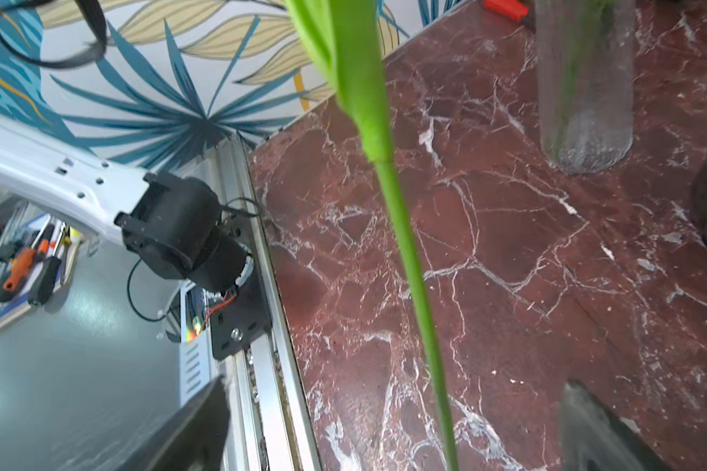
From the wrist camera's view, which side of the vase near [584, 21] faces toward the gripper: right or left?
Left
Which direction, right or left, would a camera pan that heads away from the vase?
Left
